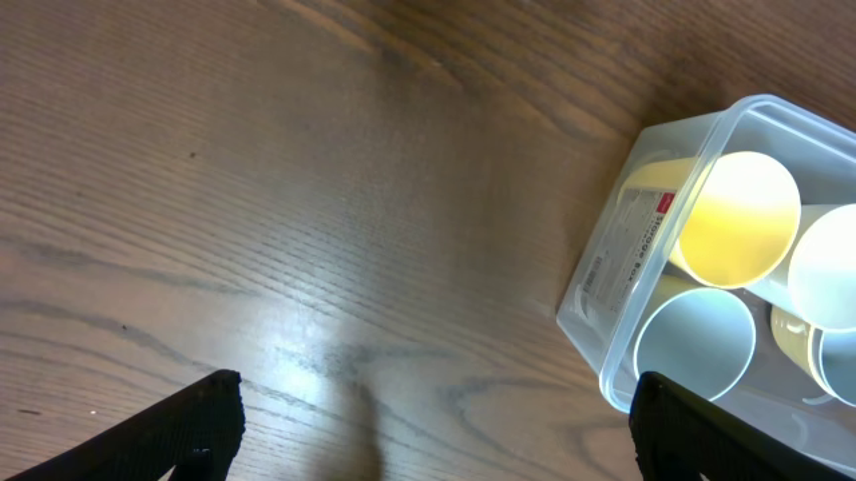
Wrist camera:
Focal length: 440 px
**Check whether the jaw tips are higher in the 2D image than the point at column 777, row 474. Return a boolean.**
True.

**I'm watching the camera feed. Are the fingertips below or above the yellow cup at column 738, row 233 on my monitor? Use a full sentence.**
The fingertips appear below the yellow cup at column 738, row 233 in the photo.

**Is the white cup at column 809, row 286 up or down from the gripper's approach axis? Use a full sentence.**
In the gripper frame, pointing straight at the white cup at column 809, row 286 requires the gripper to move down.

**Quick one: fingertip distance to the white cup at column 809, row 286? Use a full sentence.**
The white cup at column 809, row 286 lies roughly 273 millimetres from the fingertips.

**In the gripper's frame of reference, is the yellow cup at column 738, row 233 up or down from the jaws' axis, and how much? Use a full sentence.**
For the arm to point straight at the yellow cup at column 738, row 233, its up/down shift in the gripper frame is 37 millimetres down.

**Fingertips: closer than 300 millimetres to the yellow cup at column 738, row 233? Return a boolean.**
true

